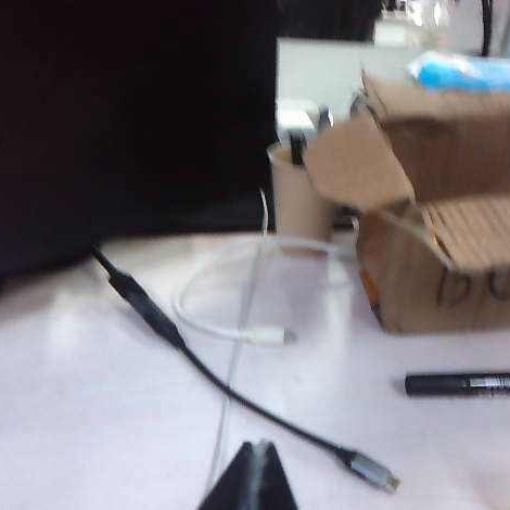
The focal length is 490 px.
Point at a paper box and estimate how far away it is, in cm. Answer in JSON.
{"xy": [500, 201], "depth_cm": 29.5}
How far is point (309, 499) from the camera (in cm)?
25.8
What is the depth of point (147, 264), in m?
0.452
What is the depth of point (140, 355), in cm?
34.6
